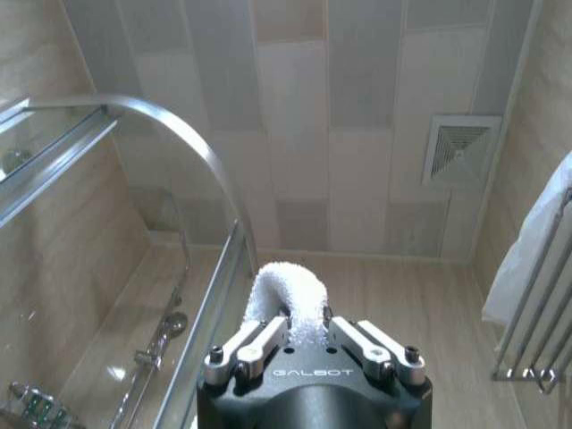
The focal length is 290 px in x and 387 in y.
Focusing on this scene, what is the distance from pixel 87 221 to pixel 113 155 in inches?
13.08

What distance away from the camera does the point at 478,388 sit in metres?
1.200

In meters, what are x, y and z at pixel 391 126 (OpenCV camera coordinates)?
(0.480, -0.319, 1.362)

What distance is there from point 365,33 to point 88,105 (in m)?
1.132

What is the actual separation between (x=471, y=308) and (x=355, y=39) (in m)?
1.116

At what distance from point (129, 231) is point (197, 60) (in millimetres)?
926

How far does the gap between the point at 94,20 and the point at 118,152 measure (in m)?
0.522

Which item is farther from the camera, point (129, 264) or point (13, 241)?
point (129, 264)

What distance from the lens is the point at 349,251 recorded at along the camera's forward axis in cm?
172.3

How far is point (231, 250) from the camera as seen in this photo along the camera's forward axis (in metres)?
1.196

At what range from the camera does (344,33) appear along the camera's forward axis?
4.028 ft

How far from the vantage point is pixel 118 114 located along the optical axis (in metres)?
1.136

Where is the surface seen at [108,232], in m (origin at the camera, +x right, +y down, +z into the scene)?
(-1.018, 0.066, 1.637)

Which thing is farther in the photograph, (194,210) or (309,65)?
(194,210)

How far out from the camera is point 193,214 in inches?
70.50

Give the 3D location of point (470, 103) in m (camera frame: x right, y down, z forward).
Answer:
(0.786, -0.370, 1.258)

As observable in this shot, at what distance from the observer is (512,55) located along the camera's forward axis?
1.158 meters

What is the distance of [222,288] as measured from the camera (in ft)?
3.559

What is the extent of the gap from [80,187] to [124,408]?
2.758 feet

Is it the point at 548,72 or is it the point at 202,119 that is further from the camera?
the point at 202,119

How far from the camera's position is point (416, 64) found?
123.1 centimetres
